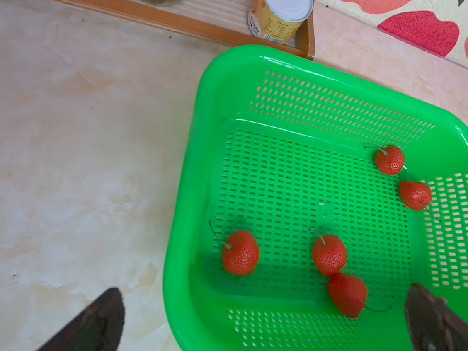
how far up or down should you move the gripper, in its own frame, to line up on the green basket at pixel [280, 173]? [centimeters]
10 centimeters down.
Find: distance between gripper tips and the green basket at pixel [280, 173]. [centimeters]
26 centimeters.
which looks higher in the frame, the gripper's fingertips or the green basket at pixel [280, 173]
The green basket at pixel [280, 173].
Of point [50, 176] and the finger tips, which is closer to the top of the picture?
Point [50, 176].
